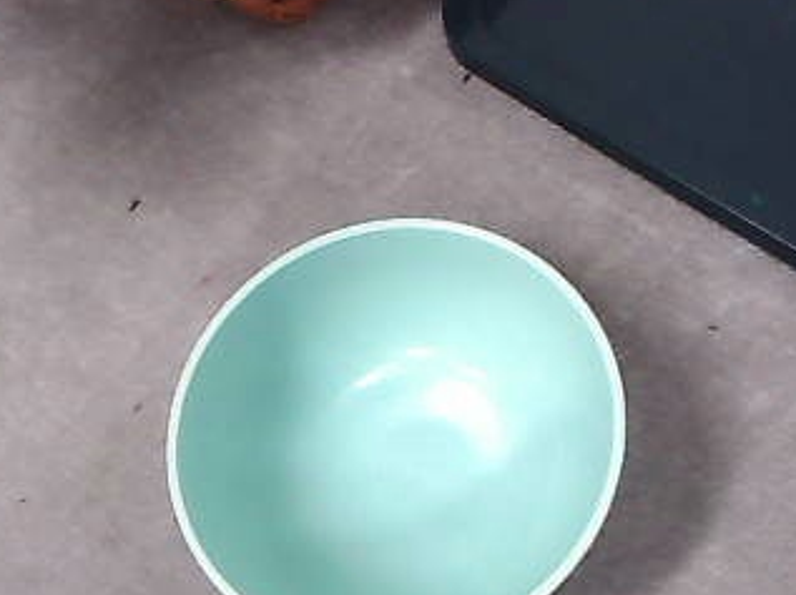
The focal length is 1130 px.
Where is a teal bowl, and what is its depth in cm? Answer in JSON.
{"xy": [400, 418], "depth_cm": 34.5}
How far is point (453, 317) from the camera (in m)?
0.325
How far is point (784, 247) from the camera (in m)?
0.328
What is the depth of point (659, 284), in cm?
34.1
